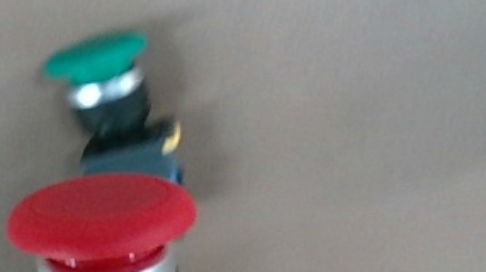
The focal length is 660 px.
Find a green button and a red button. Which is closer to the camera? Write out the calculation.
Green button: at (99, 60), depth ≈ 23.8 cm
Red button: at (94, 218), depth ≈ 13.9 cm
Comparison: 13.9 < 23.8
Closer to the camera: red button
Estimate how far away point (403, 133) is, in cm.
26.8
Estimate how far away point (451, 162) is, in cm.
27.2
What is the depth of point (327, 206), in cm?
28.1
